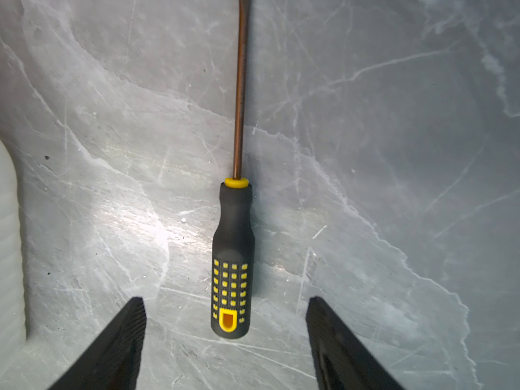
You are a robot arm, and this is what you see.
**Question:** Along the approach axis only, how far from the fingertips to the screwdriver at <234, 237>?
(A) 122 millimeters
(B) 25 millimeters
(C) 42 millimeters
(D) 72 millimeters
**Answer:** C

